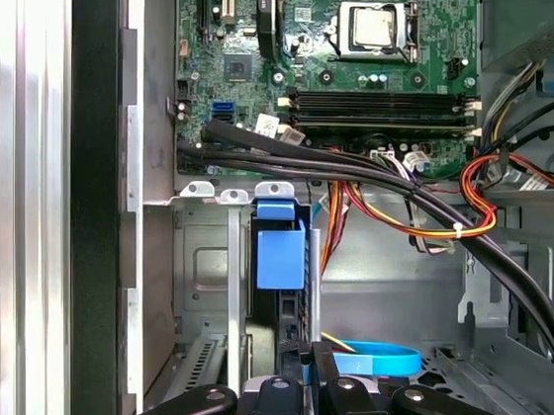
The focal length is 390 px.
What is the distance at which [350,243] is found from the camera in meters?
0.33

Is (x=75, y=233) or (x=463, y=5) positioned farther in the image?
(x=463, y=5)

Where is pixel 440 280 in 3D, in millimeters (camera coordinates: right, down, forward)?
(141, 63, 335)

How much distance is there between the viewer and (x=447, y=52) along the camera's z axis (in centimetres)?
31.6

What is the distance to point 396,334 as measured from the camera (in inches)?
13.12

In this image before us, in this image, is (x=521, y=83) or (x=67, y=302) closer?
(x=521, y=83)

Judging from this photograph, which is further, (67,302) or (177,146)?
(67,302)

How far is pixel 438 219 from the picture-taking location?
0.829ft

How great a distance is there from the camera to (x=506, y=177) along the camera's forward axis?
31.6cm

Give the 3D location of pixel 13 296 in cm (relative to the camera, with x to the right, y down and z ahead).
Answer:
(-22.2, 7.5, 33.1)

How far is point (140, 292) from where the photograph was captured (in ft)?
0.55

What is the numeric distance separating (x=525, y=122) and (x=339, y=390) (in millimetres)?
288

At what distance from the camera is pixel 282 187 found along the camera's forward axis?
0.567 ft

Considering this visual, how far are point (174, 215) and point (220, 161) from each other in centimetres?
8.9

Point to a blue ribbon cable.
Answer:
(377, 360)

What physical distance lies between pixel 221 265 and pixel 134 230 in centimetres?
16.8

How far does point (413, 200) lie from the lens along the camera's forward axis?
256mm

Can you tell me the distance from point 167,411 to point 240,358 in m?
0.09
